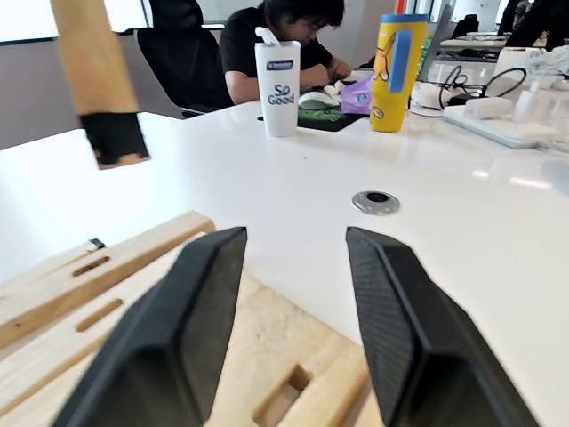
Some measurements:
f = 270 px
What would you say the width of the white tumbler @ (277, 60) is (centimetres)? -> Close to 7.9 cm.
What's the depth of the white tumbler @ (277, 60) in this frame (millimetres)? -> The depth is 498 mm.
